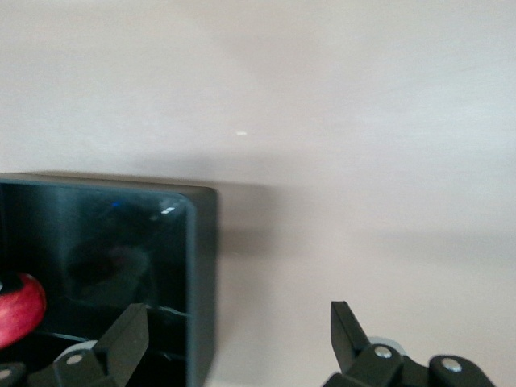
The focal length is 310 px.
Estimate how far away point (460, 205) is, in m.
0.309
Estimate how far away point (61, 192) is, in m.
0.366
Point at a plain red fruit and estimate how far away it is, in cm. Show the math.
Pixel: (24, 305)
Opposite edges: (22, 273), (22, 337)
Apparent size = 337 − 273 = 64 px
Real size ≈ 6.9 cm
Distance = focal length × real size ÷ apparent size = 310 × 6.9 ÷ 64 = 33.4 cm
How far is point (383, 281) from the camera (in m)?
0.336
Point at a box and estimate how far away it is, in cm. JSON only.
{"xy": [108, 245], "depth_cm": 36.6}
